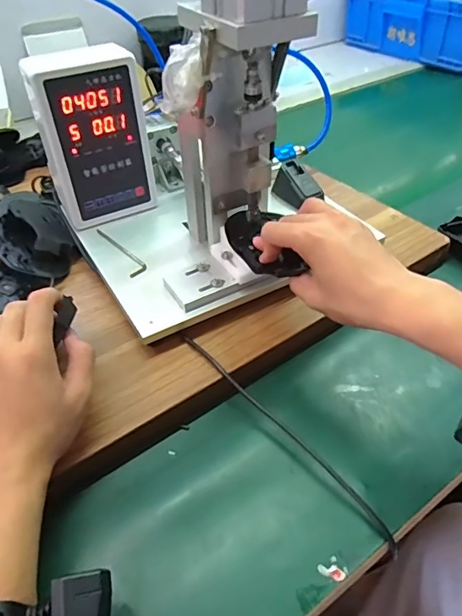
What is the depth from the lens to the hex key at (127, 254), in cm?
54.2
